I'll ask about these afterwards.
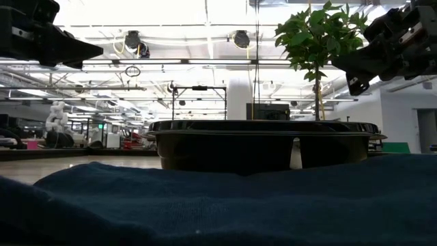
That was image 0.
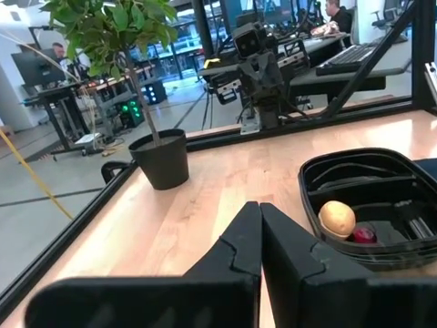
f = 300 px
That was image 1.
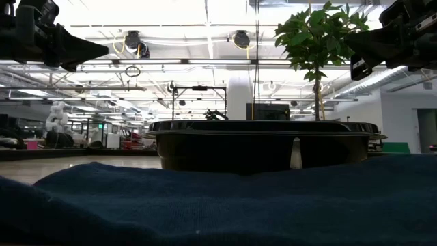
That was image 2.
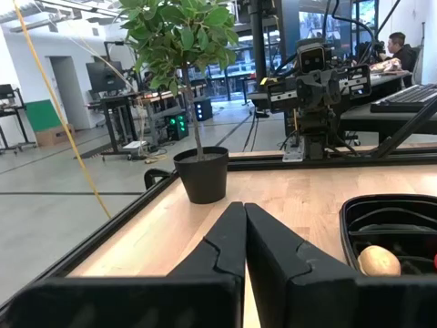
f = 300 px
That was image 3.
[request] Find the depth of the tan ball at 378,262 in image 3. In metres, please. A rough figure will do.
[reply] 0.32
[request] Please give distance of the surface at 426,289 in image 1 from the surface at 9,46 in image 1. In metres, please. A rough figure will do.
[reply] 6.88
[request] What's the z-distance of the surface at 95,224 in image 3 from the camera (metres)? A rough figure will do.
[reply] 2.57
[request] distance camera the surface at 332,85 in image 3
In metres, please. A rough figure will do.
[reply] 0.53
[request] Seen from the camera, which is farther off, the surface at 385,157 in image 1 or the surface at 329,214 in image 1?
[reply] surface at 385,157 in image 1
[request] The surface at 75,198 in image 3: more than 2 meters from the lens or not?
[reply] yes
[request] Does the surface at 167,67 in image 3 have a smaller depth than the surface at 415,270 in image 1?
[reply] no
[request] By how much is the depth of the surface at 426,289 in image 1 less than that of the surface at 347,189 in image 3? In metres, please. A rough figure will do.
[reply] 0.56
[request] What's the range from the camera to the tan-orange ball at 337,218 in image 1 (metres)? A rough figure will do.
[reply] 0.34
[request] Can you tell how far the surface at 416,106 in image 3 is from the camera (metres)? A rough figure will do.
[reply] 0.83
